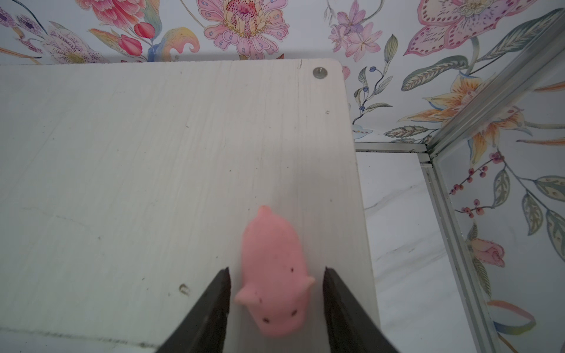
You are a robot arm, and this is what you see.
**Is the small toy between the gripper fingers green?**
No, it's pink.

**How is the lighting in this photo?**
The lighting is fairly dim, with the lower corners falling into darkness.

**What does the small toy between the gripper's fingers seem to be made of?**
It seems to be made of soft rubber or silicone.

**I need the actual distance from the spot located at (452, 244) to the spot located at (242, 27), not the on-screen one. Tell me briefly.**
roughly 60.5 cm

